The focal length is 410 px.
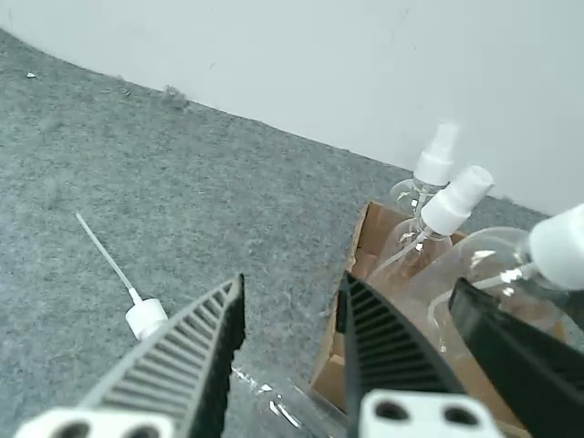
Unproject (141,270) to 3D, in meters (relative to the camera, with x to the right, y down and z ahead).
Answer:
(-0.108, 0.037, 0.300)

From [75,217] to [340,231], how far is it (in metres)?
0.221

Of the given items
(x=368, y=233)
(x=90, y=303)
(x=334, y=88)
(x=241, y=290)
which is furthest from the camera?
(x=334, y=88)

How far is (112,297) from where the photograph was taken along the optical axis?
281 millimetres

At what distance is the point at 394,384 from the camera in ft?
0.278

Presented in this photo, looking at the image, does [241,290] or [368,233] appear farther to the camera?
[368,233]

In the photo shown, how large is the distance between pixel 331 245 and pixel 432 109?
0.192 metres

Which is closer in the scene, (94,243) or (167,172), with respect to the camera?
(94,243)

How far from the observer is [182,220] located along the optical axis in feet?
1.125

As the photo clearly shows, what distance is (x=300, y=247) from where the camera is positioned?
35.2 cm

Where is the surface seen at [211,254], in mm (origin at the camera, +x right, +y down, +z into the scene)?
(-63, 27, 325)

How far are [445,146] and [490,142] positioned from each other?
22.2 centimetres

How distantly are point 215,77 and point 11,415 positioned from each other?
359mm

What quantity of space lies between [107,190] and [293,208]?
162 millimetres

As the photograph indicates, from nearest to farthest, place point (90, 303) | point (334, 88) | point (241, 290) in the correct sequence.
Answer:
point (241, 290), point (90, 303), point (334, 88)

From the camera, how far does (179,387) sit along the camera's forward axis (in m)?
0.083

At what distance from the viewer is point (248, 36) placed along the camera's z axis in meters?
0.419

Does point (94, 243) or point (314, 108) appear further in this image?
point (314, 108)

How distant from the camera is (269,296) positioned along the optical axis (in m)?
0.309

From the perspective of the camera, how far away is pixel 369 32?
395mm

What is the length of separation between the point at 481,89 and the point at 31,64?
0.479m

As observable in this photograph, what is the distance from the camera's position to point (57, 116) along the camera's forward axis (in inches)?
15.89

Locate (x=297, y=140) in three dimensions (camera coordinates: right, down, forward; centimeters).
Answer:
(0.8, -9.2, 47.2)
